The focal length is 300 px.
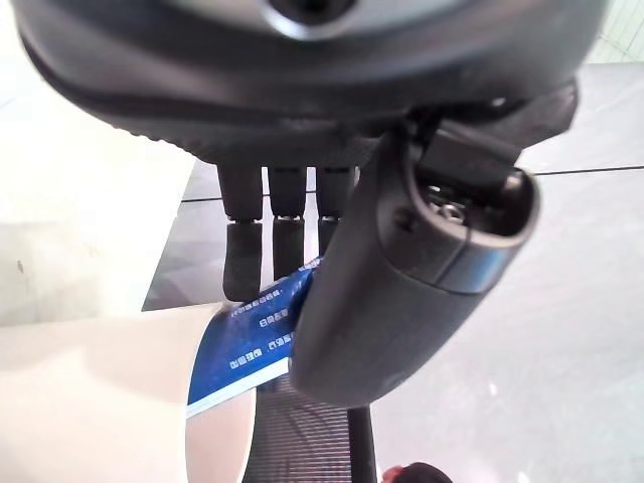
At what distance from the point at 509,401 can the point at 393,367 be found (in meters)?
0.855

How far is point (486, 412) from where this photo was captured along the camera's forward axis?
72.8 cm

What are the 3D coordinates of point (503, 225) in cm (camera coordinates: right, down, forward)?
(3.1, -0.4, 5.2)

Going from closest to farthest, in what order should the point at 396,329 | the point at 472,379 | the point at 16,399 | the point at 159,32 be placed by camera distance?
the point at 159,32 < the point at 396,329 < the point at 16,399 < the point at 472,379

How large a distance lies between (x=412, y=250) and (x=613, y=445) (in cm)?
107.5

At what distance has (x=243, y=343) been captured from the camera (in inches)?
4.45

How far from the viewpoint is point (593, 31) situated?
0.040 metres

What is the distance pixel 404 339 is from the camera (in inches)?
2.57

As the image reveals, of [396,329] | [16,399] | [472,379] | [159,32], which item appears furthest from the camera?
[472,379]

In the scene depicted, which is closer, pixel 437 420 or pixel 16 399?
pixel 16 399

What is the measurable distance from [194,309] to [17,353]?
6.3 cm

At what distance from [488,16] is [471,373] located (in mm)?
808

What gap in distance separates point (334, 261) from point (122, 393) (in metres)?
0.084

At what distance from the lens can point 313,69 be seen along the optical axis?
0.140 ft

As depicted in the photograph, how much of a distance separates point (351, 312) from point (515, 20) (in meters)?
0.053

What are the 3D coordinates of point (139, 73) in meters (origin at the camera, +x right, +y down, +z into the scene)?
(-0.027, -0.026, 0.044)

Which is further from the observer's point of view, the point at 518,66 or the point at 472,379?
the point at 472,379

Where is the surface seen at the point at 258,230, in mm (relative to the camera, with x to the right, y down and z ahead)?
(-31, -10, 148)

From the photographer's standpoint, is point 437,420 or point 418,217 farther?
point 437,420

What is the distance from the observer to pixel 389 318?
0.205 feet

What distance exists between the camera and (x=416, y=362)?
0.228 ft

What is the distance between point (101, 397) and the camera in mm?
96

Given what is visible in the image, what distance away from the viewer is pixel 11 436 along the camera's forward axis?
9.1 cm
